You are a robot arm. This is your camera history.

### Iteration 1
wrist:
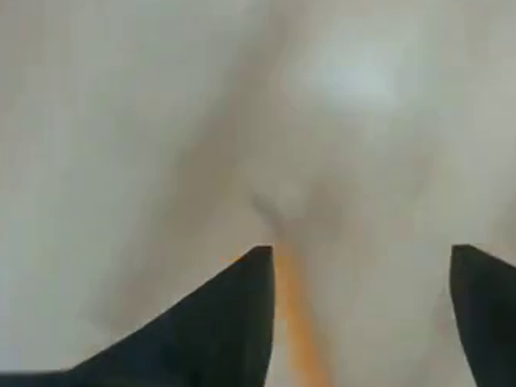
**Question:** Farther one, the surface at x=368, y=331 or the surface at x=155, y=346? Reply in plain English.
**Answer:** It's the surface at x=368, y=331.

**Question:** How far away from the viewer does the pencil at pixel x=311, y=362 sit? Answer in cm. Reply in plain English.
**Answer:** I'd estimate 18.3 centimetres.

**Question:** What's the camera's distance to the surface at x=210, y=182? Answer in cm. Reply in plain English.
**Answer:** Depth: 16.7 centimetres.


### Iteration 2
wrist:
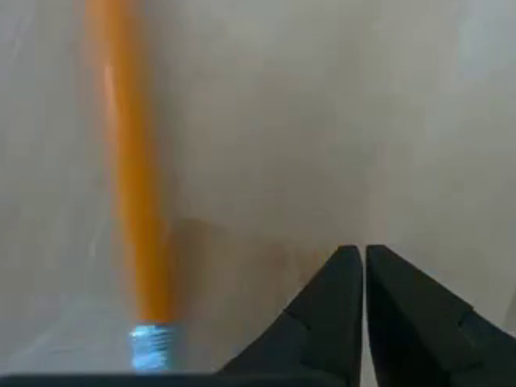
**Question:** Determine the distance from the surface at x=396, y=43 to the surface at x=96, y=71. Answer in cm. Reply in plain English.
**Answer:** 6.1 centimetres


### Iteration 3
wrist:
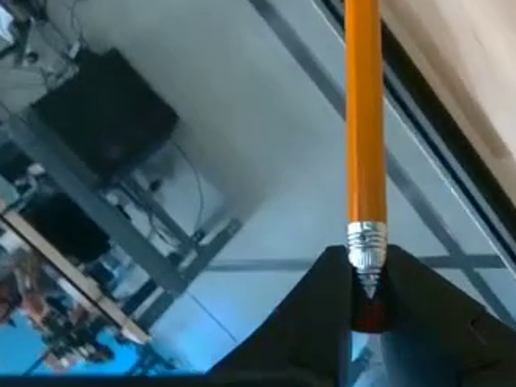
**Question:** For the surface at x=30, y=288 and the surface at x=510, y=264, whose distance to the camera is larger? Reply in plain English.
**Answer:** The surface at x=30, y=288 is farther.

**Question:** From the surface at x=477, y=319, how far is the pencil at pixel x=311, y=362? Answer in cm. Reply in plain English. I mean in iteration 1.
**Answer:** Best guess: 10.5 centimetres.

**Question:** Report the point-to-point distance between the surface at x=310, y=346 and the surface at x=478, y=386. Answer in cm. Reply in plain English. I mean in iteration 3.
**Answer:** They're about 2.1 centimetres apart.


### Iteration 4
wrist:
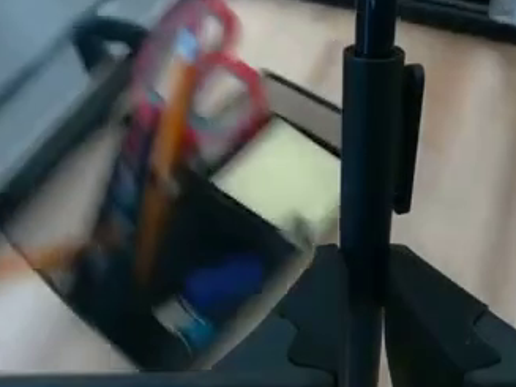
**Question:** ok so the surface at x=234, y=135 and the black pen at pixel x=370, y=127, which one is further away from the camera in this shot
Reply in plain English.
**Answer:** It would be the surface at x=234, y=135.

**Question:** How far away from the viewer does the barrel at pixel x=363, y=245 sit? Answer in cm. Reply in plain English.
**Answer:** It's 9.9 centimetres away.

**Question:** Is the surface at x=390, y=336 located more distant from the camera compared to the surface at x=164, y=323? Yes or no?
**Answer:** no

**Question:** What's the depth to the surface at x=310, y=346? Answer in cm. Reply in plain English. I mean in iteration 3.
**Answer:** Somewhere near 6.4 centimetres.

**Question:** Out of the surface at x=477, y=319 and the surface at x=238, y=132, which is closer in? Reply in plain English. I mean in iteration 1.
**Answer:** The surface at x=477, y=319 sits closer.

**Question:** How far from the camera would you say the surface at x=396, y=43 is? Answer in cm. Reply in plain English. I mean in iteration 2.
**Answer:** 10.7 centimetres, roughly.

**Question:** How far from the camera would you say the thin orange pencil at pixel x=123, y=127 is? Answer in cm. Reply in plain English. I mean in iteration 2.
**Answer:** It's roughly 10.0 centimetres from the lens.

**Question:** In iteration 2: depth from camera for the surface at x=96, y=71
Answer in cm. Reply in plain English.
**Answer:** 9.8 centimetres, roughly.

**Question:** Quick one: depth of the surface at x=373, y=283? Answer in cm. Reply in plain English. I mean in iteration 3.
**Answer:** It's 9.2 centimetres away.

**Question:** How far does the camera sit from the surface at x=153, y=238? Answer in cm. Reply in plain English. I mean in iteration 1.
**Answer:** I'd estimate 17.1 centimetres.

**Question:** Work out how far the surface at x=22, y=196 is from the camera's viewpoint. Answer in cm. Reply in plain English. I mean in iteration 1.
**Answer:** About 16.6 centimetres from the camera.

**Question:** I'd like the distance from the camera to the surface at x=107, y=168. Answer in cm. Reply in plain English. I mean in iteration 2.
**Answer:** About 10.2 centimetres from the camera.

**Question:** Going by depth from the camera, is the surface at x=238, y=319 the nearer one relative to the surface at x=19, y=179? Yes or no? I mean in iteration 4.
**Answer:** yes

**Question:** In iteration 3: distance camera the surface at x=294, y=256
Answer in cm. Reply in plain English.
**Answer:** Maybe 274.1 centimetres.

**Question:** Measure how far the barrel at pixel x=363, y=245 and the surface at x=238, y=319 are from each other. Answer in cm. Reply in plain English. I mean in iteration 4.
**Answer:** That's roughly 23.1 centimetres.

